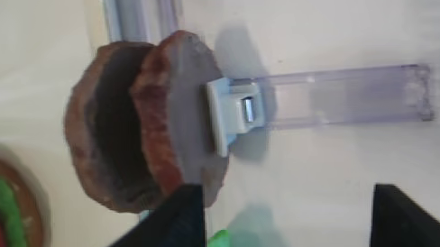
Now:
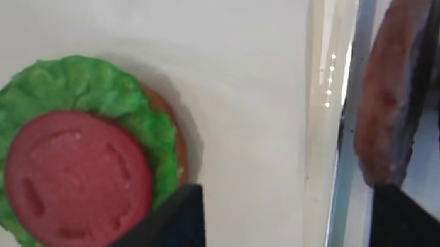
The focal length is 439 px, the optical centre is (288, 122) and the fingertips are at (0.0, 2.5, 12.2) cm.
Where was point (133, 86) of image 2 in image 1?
out of view
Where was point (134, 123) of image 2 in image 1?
out of view
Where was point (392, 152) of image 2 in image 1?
[101, 188]
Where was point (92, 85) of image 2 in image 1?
out of view
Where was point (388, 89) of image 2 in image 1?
[77, 145]
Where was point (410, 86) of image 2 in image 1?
[94, 140]
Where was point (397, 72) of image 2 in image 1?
[77, 133]
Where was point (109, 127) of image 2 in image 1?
out of view
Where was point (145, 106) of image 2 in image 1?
out of view
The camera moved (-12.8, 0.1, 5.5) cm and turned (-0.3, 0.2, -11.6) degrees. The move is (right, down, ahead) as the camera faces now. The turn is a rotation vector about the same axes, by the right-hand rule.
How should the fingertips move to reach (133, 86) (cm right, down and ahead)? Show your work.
Same point in image 1: out of view, so can't triangulate
Depth ≈ 23.9 cm
Right of the camera = (x - centre x) * depth / focal length = (133 - 288) * 23.9 / 439 = -8.4 cm
Down from the camera = (y - centre y) * depth / focal length = (86 - 122) * 23.9 / 439 = -2.0 cm
From the fingertips = (right, down, depth) - fingertips = (-8.4, -2.0, 23.9) - (0.0, 2.5, 12.2) = (-8.4, -4.5, 11.7) cm
Between the fingers? no
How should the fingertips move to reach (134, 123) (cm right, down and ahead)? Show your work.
Same point in image 1: out of view, so can't triangulate
Depth ≈ 24.1 cm
Right of the camera = (x - centre x) * depth / focal length = (134 - 288) * 24.1 / 439 = -8.5 cm
Down from the camera = (y - centre y) * depth / focal length = (123 - 122) * 24.1 / 439 = 0.1 cm
From the fingertips = (right, down, depth) - fingertips = (-8.5, 0.1, 24.1) - (0.0, 2.5, 12.2) = (-8.5, -2.4, 11.9) cm
Between the fingers? no
